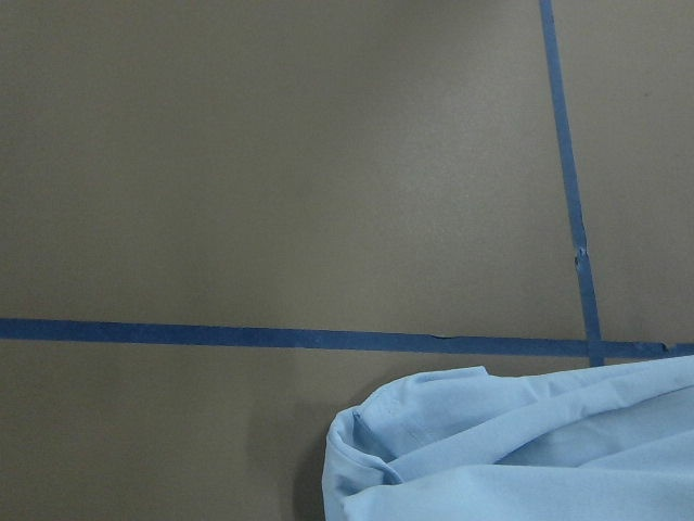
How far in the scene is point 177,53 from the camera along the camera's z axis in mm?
306

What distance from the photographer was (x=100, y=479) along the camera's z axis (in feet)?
0.768

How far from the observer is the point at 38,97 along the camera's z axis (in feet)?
0.925

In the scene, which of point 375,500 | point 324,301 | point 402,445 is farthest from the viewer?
point 324,301

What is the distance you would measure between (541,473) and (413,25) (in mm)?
289

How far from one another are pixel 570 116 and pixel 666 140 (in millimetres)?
75

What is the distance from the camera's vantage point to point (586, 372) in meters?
0.285

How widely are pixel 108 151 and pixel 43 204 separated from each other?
0.044 m

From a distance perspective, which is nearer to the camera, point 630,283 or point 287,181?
point 287,181

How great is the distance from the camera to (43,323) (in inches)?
9.81

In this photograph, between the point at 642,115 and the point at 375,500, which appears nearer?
the point at 375,500

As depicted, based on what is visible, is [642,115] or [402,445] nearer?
[402,445]

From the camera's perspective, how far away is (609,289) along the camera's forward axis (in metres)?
0.315

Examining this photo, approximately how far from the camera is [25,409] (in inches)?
9.31

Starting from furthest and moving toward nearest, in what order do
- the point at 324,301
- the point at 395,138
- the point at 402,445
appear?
the point at 395,138 → the point at 324,301 → the point at 402,445

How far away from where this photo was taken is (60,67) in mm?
289

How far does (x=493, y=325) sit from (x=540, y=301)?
35 mm

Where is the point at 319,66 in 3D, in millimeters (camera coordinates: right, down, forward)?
(-18, -126, 322)

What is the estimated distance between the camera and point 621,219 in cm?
33.2

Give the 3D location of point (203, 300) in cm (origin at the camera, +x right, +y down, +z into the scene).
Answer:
(-7.6, 1.9, 26.7)

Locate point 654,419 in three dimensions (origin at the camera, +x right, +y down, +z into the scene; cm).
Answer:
(17.2, 8.8, 28.2)

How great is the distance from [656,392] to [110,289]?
0.304 m

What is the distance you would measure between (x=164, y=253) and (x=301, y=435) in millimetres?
120
